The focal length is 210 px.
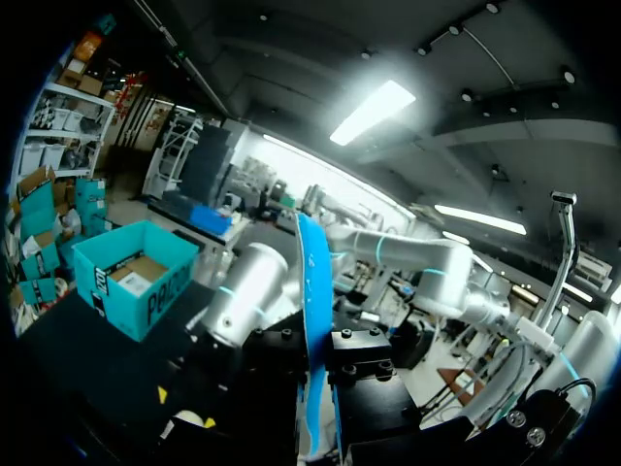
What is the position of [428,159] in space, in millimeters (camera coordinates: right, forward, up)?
(2083, 3198, 1465)

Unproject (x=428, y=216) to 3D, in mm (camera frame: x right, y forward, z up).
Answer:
(3152, 5135, 611)

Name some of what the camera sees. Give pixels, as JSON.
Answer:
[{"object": "insole", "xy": [311, 319]}]

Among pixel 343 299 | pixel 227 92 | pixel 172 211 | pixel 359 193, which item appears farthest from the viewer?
pixel 359 193

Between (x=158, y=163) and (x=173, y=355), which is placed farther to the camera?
(x=158, y=163)

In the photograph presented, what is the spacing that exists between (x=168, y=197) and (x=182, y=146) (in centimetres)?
276.0

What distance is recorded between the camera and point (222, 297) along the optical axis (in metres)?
0.315

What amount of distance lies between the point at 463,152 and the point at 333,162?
9.957ft

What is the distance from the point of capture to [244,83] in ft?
10.738

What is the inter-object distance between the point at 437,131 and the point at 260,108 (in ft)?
13.308

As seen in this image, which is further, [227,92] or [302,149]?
[302,149]

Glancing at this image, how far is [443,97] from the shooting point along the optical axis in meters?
1.664

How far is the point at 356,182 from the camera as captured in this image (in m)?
5.071

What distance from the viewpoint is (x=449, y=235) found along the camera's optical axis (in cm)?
527.4

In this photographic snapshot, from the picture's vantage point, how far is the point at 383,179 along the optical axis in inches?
195.44

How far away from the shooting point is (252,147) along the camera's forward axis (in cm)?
465.0

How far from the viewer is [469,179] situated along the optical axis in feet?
9.014

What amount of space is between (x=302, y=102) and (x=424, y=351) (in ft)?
14.683
